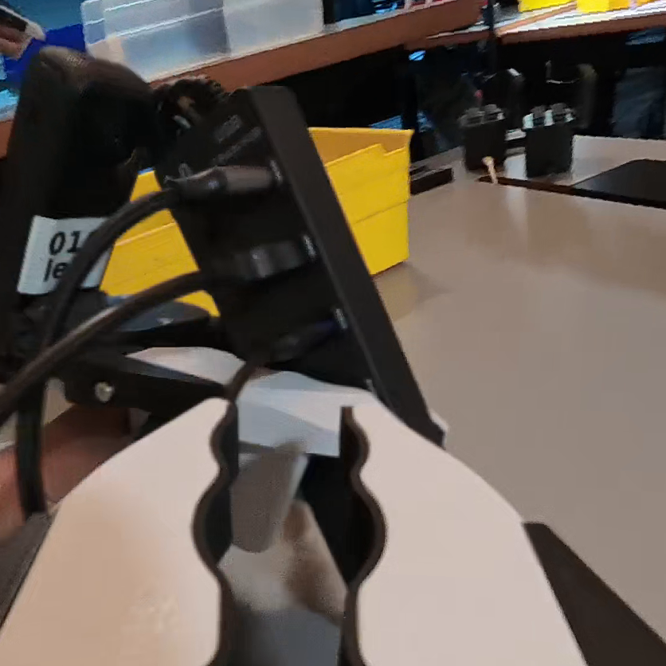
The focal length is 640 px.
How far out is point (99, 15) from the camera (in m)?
0.918

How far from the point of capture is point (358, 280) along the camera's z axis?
192 mm

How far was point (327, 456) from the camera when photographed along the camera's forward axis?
19.1 centimetres

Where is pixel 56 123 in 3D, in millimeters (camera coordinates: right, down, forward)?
(-89, -64, 214)

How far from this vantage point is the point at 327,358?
0.189 metres

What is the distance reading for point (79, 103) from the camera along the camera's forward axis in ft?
0.696

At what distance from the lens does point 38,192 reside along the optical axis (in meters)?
0.220

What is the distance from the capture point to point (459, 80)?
3070mm

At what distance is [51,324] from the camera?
0.178m

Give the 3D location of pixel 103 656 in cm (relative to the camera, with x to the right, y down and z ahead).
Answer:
(-2.6, 3.7, 6.6)

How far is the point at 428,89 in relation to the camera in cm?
339.1

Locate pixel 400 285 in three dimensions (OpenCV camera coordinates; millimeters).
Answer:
(52, -32, 546)

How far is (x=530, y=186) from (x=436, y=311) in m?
0.309
